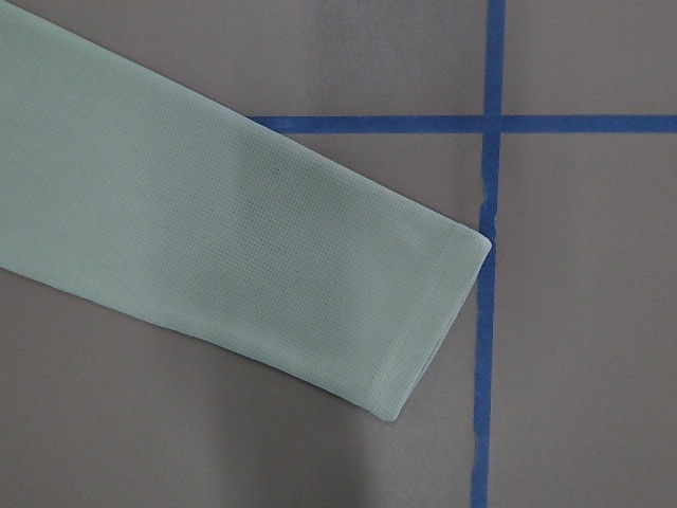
Less than 14 centimeters from the camera: is that where the spot at pixel <432, 72> is?
Options: Yes | No
No

Give an estimate of the distance between the spot at pixel <493, 233> and the spot at pixel <396, 217>.
Options: 8.7 centimeters | 5.8 centimeters
5.8 centimeters

Estimate the camera's range to the spot at pixel <55, 71>.
Options: 29.9 centimeters | 52.8 centimeters
29.9 centimeters

Report the depth value at the spot at pixel <43, 109>.
Options: 30.1 centimeters | 14.7 centimeters | 7.2 centimeters
30.1 centimeters

What distance separates the spot at pixel <493, 273> from the camera?
Options: 94.6 centimeters | 52.3 centimeters | 28.9 centimeters
28.9 centimeters

Along the viewing direction, how far away is the spot at pixel <493, 233>?
Options: 41.7 centimeters | 28.8 centimeters
28.8 centimeters

Quick check: how far is the spot at pixel <55, 71> from the spot at pixel <425, 258>?
Options: 16.5 centimeters | 38.8 centimeters | 10.8 centimeters | 25.3 centimeters
25.3 centimeters

Tell me the distance from the viewpoint to the spot at pixel <396, 217>.
Options: 17.2 centimeters | 29.0 centimeters
29.0 centimeters

